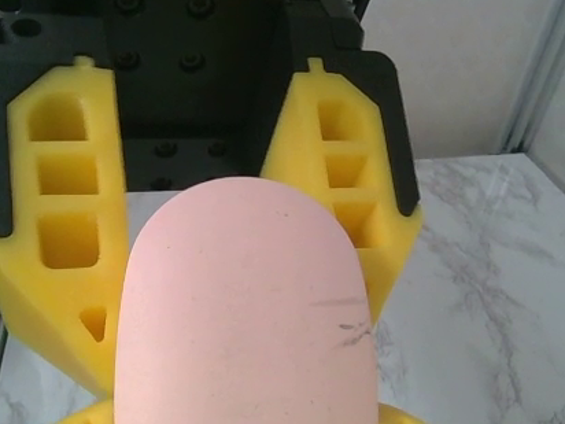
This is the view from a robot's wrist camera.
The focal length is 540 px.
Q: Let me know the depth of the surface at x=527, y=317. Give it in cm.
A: roughly 58.1 centimetres
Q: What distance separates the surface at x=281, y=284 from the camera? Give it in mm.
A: roughly 87 millimetres
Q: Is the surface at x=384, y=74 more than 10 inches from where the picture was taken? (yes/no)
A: no
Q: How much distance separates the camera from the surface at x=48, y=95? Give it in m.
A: roughly 0.100 metres
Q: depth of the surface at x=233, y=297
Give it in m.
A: roughly 0.085 metres
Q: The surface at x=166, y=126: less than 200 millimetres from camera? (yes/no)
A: yes
